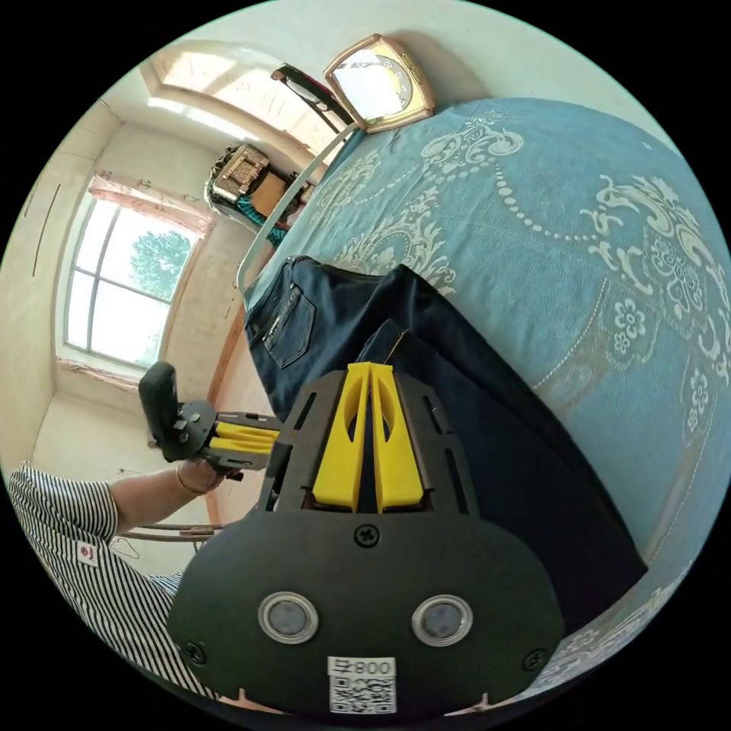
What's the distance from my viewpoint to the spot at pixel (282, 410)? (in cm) ~49.6cm
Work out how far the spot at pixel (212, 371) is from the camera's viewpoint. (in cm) ~389.7cm
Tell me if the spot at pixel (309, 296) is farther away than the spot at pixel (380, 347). Yes
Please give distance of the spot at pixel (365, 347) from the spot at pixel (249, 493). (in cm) ~282.2cm
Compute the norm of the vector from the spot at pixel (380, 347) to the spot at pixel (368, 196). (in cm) ~57.0cm
